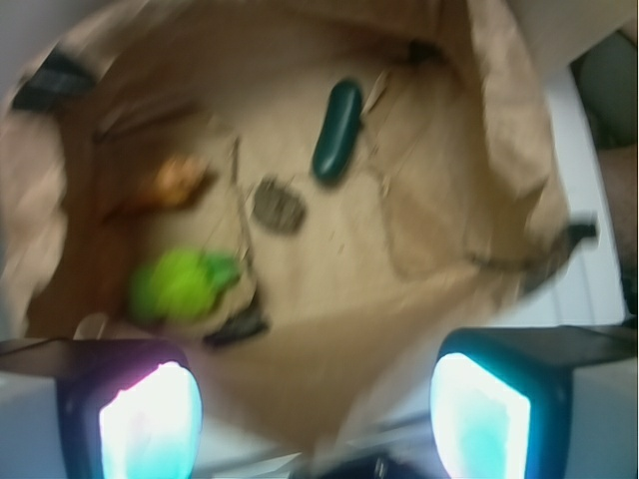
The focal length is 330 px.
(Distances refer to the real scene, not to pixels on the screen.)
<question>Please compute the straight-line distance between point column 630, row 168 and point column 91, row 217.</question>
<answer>About 54.9 cm.</answer>
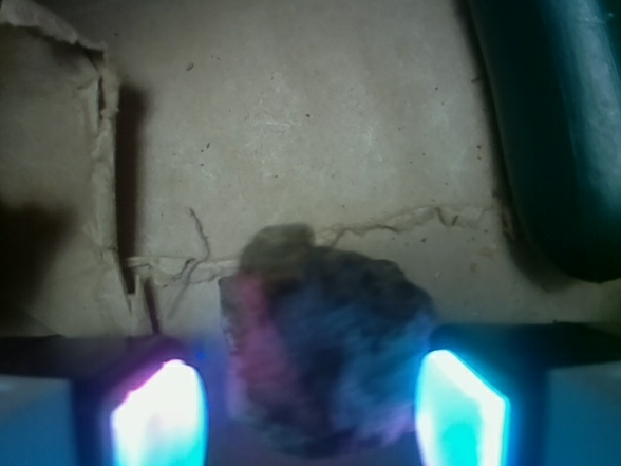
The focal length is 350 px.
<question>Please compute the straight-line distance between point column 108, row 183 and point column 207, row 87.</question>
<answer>About 2.7 cm.</answer>
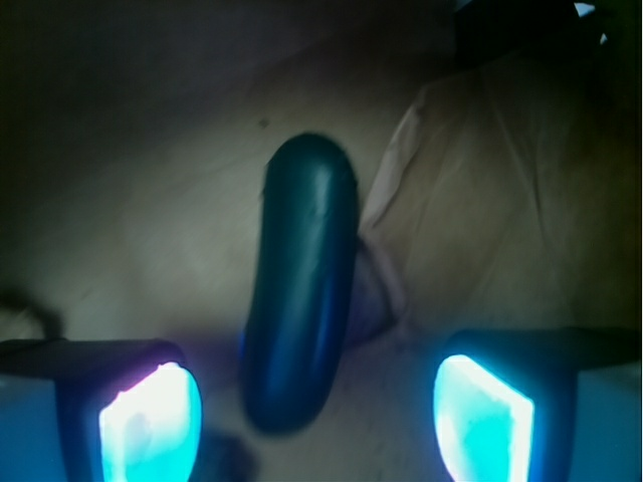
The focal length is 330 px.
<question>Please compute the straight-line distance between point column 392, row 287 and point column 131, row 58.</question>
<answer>About 9.0 cm.</answer>
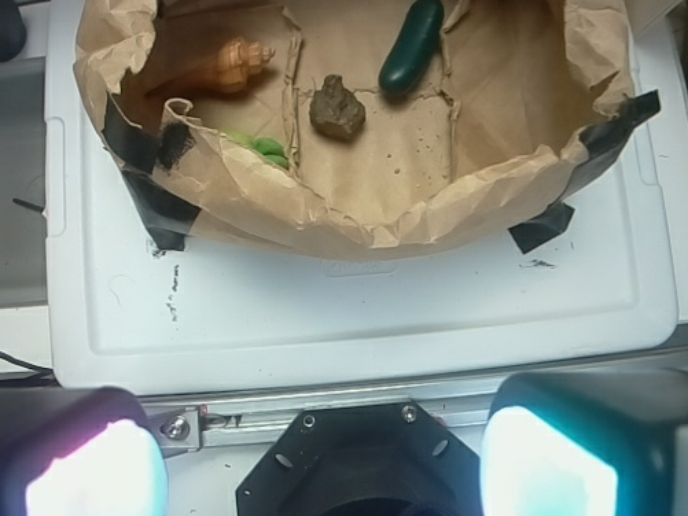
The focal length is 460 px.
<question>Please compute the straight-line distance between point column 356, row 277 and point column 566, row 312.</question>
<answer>About 13.6 cm.</answer>
